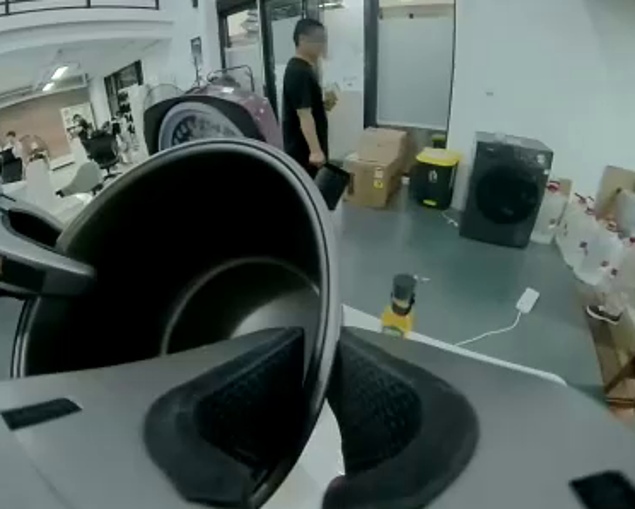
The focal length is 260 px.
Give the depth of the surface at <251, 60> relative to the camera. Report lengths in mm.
3023
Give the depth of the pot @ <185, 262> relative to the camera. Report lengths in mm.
207
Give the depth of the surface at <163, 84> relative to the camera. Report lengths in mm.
3411
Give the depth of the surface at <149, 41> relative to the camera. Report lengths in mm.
3073
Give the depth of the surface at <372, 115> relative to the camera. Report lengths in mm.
2757
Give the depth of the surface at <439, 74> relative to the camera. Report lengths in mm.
2146
